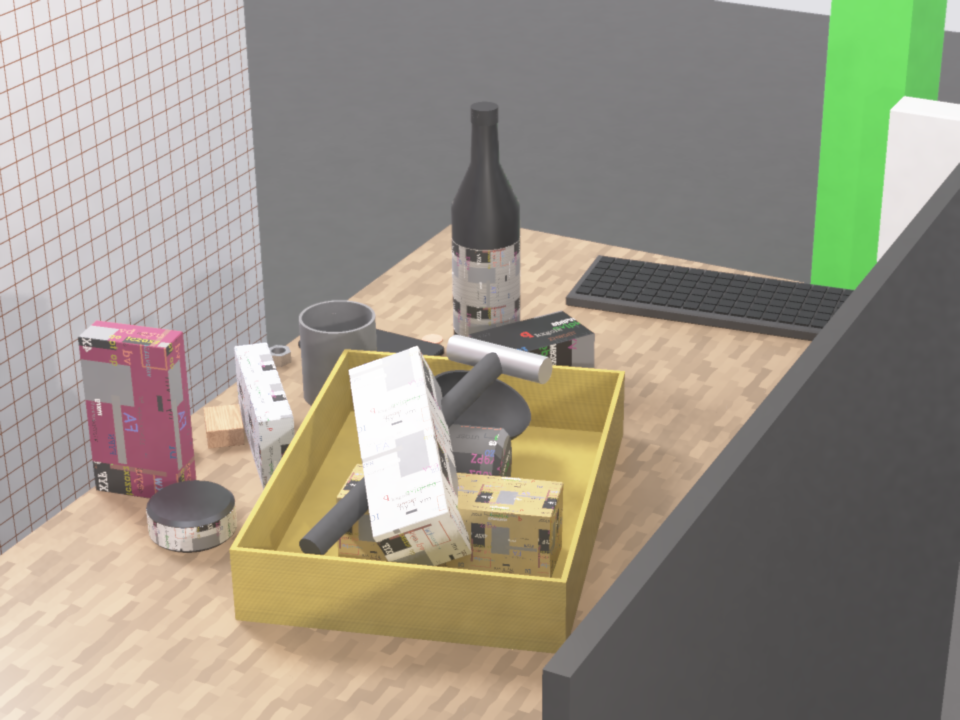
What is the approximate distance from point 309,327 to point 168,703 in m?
0.584

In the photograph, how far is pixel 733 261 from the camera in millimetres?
4560

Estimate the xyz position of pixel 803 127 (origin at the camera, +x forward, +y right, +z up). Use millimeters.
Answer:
(5375, 908, 652)

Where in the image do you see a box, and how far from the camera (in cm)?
(137, 407), 186.7 cm

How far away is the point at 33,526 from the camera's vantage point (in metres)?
2.413

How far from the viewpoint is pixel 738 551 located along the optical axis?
1.528m

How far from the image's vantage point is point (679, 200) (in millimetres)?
4905

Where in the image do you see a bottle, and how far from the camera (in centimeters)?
(485, 235), 207.4 centimeters

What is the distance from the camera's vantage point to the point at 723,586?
151.0 cm

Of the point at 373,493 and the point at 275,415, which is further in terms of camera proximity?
the point at 275,415

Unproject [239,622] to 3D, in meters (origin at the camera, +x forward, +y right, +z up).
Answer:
(1.720, -0.216, -0.236)

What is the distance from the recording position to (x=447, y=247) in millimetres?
2464

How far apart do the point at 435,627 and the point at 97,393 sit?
435mm

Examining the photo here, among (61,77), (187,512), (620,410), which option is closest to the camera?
(187,512)

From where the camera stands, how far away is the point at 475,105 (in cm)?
205.0

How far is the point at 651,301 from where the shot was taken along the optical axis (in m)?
2.279

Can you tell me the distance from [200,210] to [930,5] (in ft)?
5.900

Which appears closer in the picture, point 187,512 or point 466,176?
point 187,512

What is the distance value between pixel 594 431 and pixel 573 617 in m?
0.349
